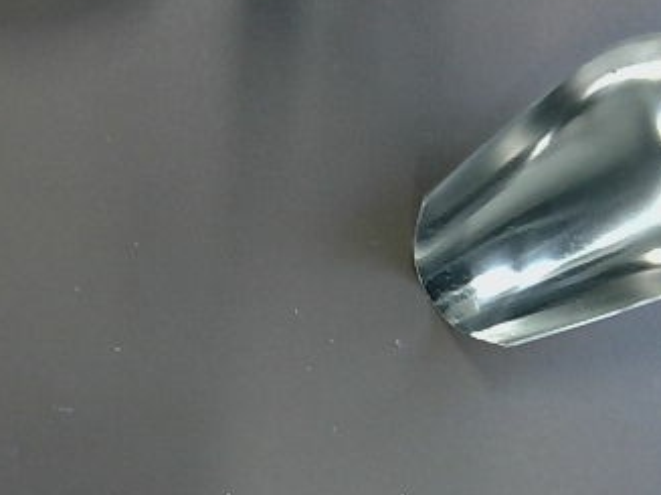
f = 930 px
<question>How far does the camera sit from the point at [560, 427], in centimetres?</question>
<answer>38.1 cm</answer>
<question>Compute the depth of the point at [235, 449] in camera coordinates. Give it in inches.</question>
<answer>14.7 in</answer>
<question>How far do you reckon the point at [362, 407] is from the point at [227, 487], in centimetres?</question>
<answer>6.4 cm</answer>
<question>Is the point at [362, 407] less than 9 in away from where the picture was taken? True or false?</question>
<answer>false</answer>
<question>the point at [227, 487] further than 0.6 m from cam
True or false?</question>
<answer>false</answer>
